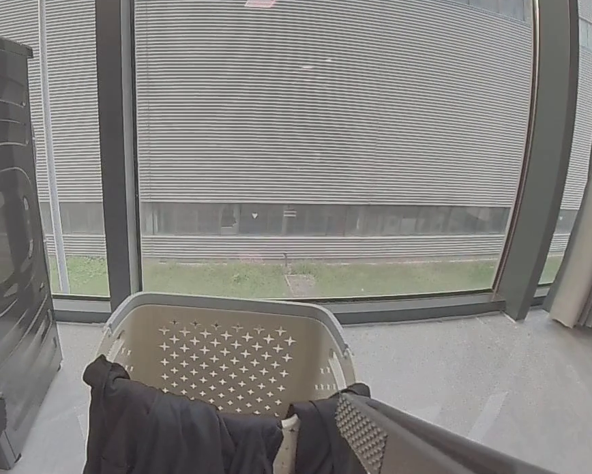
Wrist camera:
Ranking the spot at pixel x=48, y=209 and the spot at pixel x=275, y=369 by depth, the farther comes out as the spot at pixel x=48, y=209.
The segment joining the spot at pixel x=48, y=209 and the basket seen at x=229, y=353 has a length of 28.6 inches.
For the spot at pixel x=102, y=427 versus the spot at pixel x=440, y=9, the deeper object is the spot at pixel x=440, y=9.
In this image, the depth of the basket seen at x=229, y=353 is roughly 26.2 inches.
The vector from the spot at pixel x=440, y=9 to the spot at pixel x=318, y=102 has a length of 20.8 inches.
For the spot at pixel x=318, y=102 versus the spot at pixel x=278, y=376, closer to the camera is the spot at pixel x=278, y=376.
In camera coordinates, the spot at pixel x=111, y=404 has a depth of 14.3 inches.
